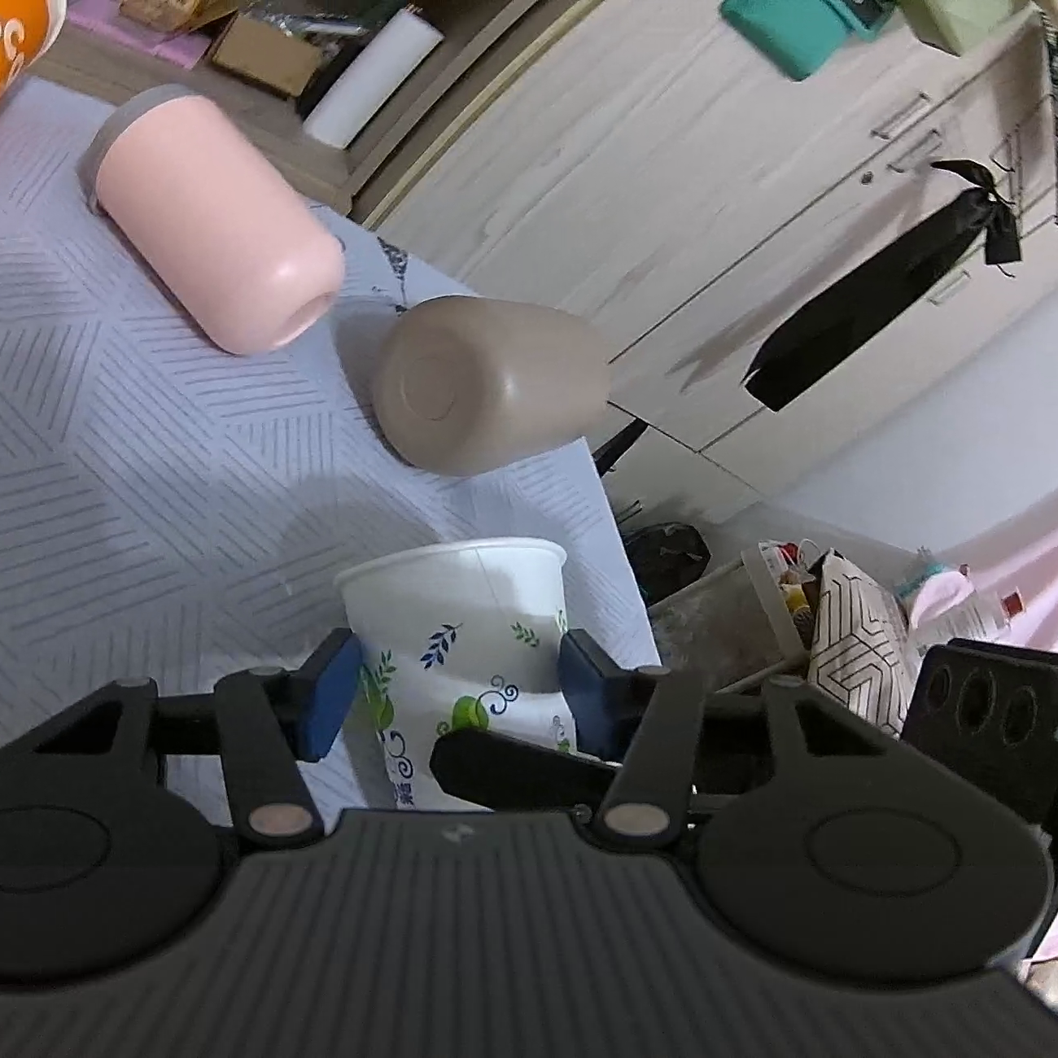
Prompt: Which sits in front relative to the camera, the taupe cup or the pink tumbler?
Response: The pink tumbler is closer to the camera.

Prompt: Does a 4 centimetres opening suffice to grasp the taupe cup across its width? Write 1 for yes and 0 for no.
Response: 0

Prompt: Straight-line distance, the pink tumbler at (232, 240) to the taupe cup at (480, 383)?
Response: roughly 10.2 centimetres

